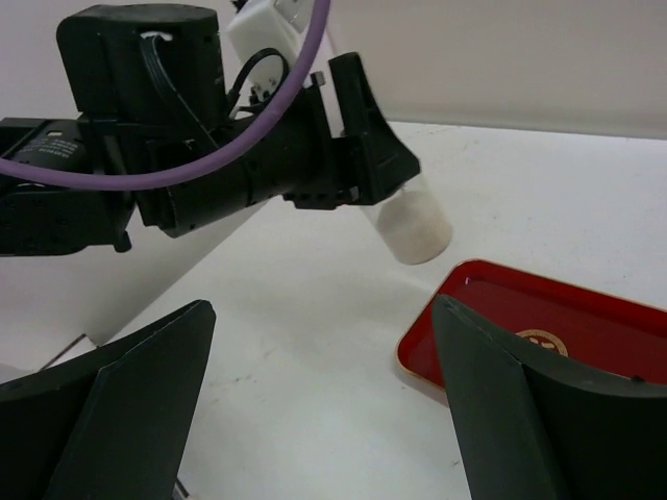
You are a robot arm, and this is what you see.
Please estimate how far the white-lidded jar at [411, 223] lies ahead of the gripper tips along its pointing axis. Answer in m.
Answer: Roughly 0.183 meters.
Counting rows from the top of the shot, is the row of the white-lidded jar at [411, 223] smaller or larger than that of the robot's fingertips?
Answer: Smaller.
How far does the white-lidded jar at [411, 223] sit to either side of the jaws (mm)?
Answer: Right 76 millimeters.
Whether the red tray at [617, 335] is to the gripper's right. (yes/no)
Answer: Yes.
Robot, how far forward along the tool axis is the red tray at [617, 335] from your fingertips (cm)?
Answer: Roughly 10.3 centimeters.
